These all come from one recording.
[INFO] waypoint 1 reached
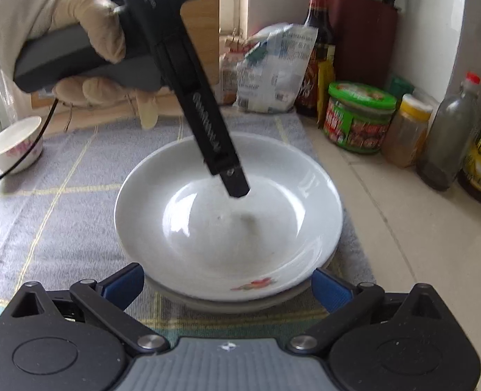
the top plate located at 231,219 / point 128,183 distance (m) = 0.10
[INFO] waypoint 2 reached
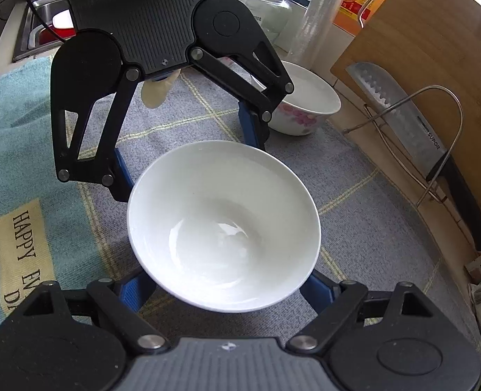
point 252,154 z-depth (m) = 0.16
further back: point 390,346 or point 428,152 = point 428,152
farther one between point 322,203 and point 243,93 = point 322,203
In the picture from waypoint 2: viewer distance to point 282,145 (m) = 0.28
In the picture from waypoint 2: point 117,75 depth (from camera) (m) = 0.11
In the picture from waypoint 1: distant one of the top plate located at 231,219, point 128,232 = top plate located at 231,219
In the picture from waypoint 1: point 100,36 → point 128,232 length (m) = 0.14
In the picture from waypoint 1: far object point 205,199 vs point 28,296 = point 205,199
